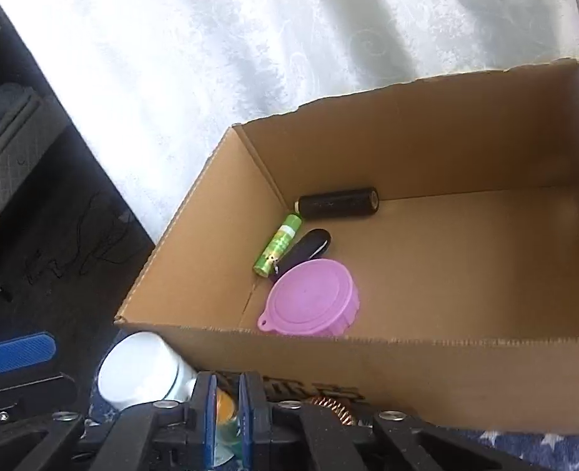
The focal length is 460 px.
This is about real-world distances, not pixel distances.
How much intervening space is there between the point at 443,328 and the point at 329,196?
0.558ft

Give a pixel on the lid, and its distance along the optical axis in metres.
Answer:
[310, 299], 0.346 metres

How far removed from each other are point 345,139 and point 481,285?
16.1 cm

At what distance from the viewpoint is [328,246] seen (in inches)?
15.66

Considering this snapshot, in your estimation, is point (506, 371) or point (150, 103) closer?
point (506, 371)

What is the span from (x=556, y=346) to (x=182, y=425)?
141 mm

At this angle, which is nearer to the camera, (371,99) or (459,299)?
(459,299)

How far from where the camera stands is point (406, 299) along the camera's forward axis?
334mm

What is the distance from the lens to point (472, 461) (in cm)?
7.5

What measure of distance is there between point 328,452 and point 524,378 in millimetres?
145

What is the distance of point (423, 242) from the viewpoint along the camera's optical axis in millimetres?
366

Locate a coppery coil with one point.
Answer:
(332, 405)

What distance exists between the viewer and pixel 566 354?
0.514ft

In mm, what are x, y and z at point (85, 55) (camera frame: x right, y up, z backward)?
(-217, 203, -451)

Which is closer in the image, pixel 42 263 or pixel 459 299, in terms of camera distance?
pixel 459 299

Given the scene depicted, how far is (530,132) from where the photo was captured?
31.4cm

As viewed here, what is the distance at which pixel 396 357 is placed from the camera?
0.199 meters

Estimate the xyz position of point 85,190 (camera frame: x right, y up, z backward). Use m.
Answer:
(-0.943, 0.223, -2.030)

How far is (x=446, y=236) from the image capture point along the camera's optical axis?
1.179 ft
